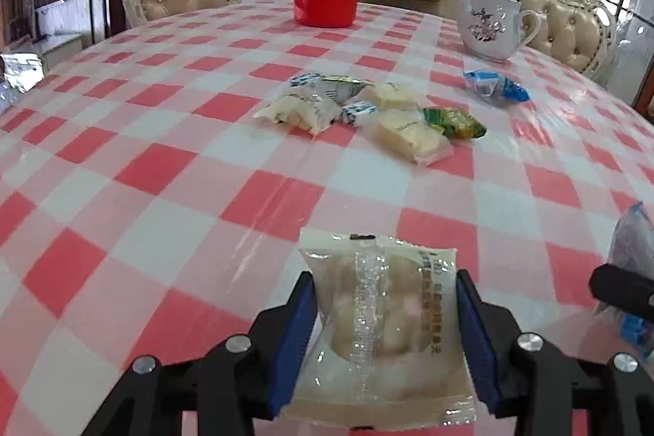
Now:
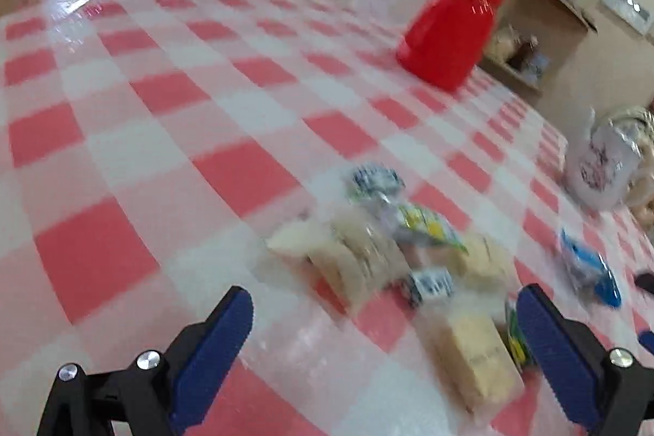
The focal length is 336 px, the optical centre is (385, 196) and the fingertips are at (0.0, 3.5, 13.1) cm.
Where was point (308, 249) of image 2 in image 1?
[276, 110]
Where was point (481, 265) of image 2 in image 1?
[390, 95]
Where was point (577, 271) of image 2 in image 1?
[482, 88]
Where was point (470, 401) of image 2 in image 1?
[411, 156]
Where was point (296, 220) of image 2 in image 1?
[266, 112]
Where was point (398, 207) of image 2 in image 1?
[322, 80]
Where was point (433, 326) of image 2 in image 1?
[369, 128]
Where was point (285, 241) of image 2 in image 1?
[262, 114]
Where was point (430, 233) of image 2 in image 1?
[347, 81]
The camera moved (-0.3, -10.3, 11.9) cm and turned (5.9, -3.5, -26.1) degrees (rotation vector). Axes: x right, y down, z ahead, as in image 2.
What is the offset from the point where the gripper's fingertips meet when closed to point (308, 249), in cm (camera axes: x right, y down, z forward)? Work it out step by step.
In image 1: (276, 110)
Lens distortion: too large to triangulate
Depth by eye ~ 16.6 cm
Right of the camera = (x - centre x) * depth / focal length = (308 - 385) * 16.6 / 336 = -3.8 cm
Down from the camera = (y - centre y) * depth / focal length = (249 - 196) * 16.6 / 336 = 2.6 cm
From the fingertips = (right, down, depth) - fingertips = (-3.8, 2.6, 16.6) - (0.0, 3.5, 13.1) = (-3.8, -0.9, 3.5) cm
Is that point where the fingertips would close? no
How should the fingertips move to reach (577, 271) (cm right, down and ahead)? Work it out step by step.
In image 1: (482, 88)
Lens distortion: too large to triangulate
Depth by eye ~ 29.6 cm
Right of the camera ~ 19.5 cm
Down from the camera ~ 7.7 cm
From the fingertips = (right, down, depth) - fingertips = (19.5, 7.7, 29.6) - (0.0, 3.5, 13.1) = (19.5, 4.2, 16.5) cm
Is that point where the fingertips would close? no
